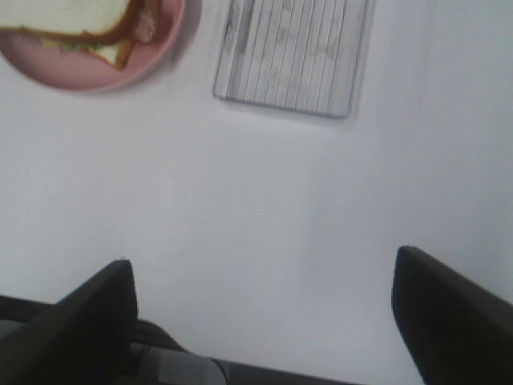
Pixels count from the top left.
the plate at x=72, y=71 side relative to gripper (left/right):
Left
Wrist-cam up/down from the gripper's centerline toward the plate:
Up
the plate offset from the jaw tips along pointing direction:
13 inches
